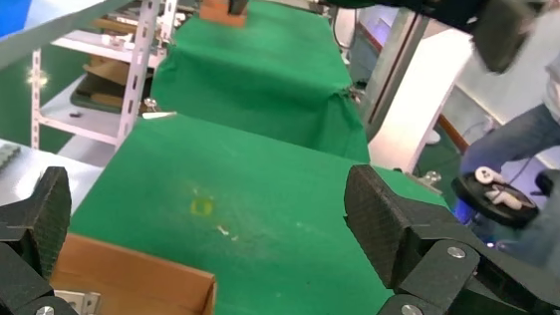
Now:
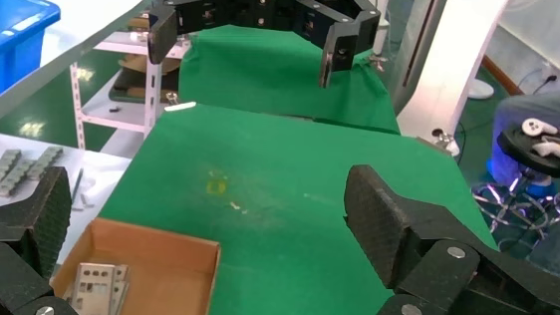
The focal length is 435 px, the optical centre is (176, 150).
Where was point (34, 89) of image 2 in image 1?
[10, 58]
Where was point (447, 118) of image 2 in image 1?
[408, 159]
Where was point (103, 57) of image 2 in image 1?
[65, 58]
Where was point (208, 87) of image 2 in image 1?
[185, 99]
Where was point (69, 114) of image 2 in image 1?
[23, 114]
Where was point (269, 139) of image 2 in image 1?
[256, 159]
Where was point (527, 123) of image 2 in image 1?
[480, 170]
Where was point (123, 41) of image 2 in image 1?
[93, 42]
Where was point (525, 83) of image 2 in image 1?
[469, 134]
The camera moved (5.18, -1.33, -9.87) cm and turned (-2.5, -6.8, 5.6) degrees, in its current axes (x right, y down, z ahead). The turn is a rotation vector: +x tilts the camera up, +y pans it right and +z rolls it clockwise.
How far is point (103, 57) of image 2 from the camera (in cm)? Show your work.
Same point in image 1: (65, 58)
Lens distortion: small
Without the rotation = (65, 58) rotated by (2.5, 6.8, -5.6) degrees = (109, 49)
Shift in y = 49 − 57 = -8 px, too small to triangulate
Depth by eye ≈ 283.3 cm
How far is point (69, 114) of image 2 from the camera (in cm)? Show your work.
Same point in image 1: (23, 114)
Lens distortion: small
Without the rotation = (23, 114) rotated by (2.5, 6.8, -5.6) degrees = (75, 109)
Shift in x = 75 − 69 = 6 px, too small to triangulate
Depth by eye ≈ 228.0 cm
